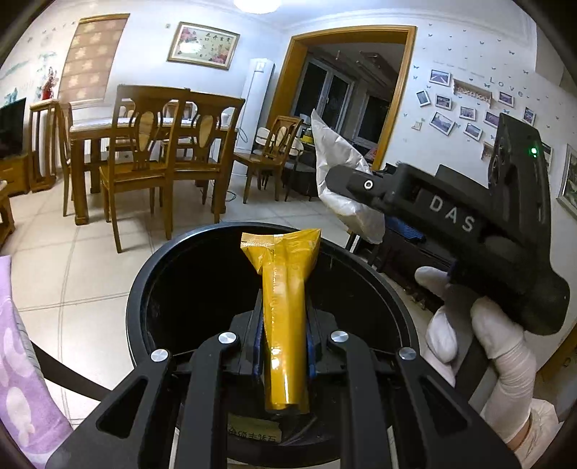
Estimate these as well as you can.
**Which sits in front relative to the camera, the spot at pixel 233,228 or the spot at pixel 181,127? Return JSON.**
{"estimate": "spot at pixel 233,228"}

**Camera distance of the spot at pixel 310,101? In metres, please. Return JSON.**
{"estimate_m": 3.64}

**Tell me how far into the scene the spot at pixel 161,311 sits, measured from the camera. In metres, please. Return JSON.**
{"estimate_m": 0.19}

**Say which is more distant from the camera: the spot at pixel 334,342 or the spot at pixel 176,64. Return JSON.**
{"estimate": "spot at pixel 176,64"}

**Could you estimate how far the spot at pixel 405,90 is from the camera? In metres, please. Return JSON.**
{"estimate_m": 1.48}

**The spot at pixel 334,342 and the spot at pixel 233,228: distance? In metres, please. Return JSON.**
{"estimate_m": 0.23}

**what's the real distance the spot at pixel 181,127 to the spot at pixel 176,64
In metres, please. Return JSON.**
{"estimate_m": 2.15}

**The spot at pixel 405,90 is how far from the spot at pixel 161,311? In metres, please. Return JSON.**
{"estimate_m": 2.35}

